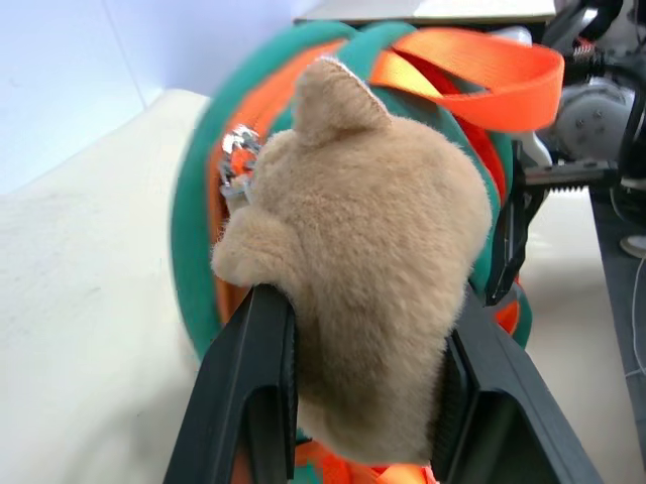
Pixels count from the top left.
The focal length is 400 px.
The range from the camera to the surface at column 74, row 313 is 0.405 m.
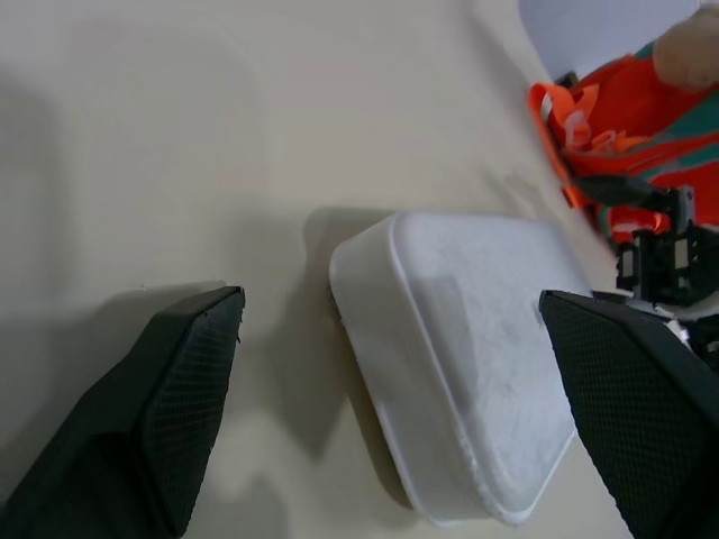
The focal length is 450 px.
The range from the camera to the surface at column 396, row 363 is 0.112 m.
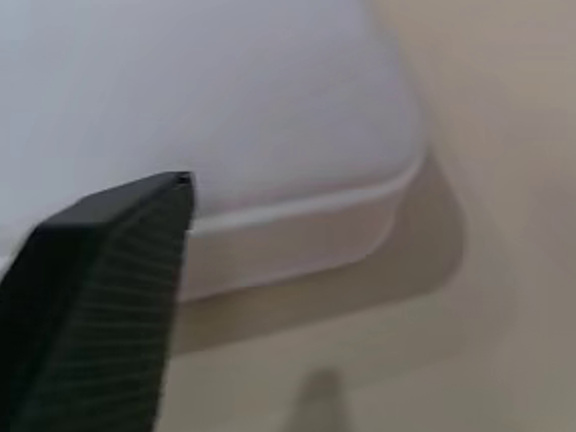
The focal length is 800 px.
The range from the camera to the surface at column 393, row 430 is 0.136 m.
